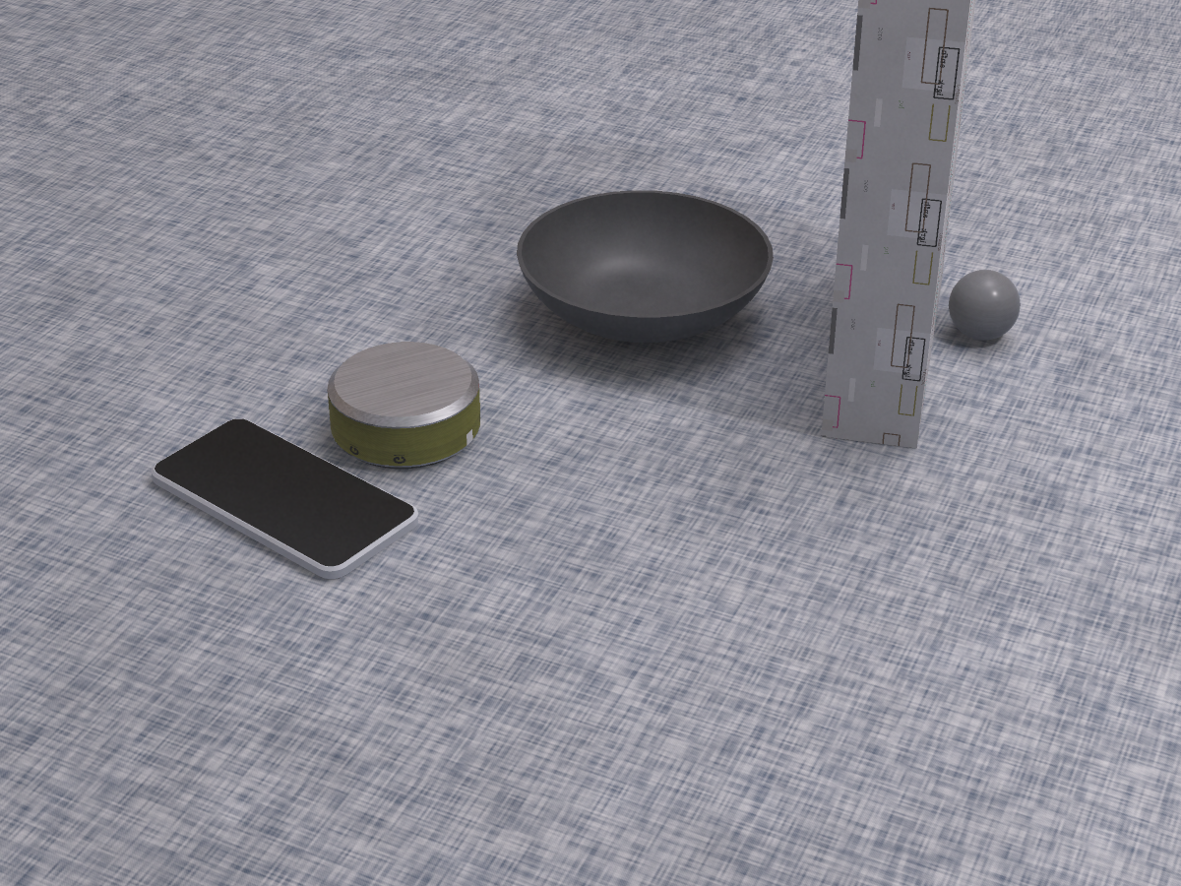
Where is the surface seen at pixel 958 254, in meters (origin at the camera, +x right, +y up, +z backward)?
(0.241, 0.123, -1.308)

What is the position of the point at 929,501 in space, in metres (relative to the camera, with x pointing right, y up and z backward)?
(0.184, -0.032, -1.086)

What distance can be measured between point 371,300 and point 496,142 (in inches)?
9.15

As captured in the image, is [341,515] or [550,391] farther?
[550,391]

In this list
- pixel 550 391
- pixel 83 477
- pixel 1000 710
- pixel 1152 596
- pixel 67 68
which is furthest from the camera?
pixel 67 68

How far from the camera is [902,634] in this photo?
995 mm

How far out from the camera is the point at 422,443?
109.6cm

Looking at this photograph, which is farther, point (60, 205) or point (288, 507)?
point (60, 205)

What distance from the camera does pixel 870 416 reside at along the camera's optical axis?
3.677 ft

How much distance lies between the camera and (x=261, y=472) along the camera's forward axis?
1092 millimetres

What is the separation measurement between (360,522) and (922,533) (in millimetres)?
298

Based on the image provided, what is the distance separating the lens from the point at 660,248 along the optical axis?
4.220ft

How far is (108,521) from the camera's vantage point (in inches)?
42.08

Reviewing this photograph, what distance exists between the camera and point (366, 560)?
3.410ft

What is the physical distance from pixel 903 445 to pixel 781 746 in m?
0.257

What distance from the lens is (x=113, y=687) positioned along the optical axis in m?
0.961

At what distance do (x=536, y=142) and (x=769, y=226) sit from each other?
201mm
